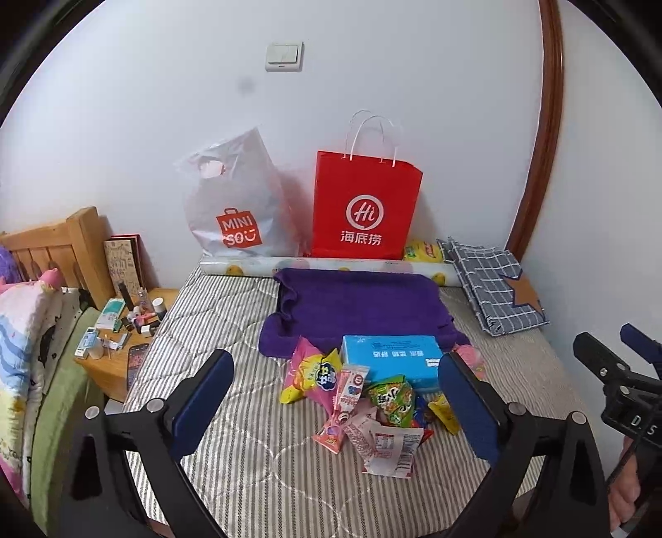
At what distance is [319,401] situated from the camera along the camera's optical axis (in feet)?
1.024

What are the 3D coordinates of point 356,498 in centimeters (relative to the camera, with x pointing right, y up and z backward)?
(2.3, -26.0, -22.4)

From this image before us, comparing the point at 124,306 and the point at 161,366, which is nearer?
the point at 161,366

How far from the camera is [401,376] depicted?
29.1 centimetres

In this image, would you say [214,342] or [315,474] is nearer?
[315,474]

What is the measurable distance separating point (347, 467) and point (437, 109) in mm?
773

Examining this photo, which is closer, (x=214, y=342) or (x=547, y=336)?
(x=214, y=342)

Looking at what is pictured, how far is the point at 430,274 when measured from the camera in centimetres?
60.5

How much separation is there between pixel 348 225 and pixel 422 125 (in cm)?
34.0

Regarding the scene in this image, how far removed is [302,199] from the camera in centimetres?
64.3

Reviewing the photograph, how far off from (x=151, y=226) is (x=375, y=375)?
769 millimetres

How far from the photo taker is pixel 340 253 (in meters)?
0.618

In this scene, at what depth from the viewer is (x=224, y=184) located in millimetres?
436

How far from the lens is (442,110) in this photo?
51.7 cm

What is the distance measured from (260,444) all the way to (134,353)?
509 mm

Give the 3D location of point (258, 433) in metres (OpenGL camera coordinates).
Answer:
(-0.104, -0.201, -0.283)

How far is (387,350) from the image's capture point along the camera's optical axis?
35.8 cm
